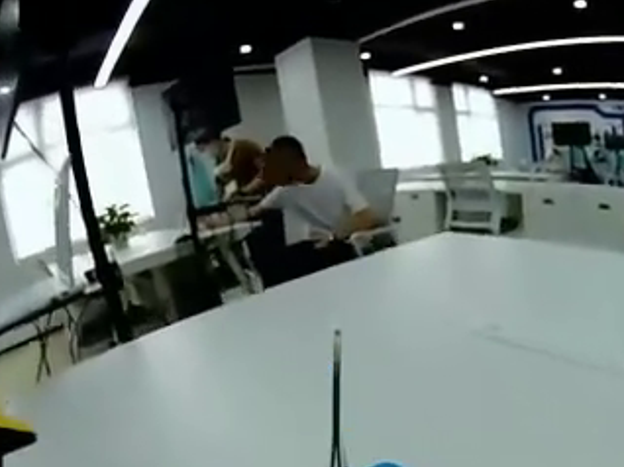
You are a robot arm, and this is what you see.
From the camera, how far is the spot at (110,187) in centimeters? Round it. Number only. 400
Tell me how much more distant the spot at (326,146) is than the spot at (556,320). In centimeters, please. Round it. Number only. 363
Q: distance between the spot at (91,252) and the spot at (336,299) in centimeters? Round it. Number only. 54
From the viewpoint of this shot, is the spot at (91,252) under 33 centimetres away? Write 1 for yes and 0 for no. 0
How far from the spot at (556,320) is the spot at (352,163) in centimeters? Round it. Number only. 390
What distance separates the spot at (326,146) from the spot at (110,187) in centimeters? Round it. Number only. 224
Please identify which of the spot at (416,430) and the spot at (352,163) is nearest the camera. spot at (416,430)
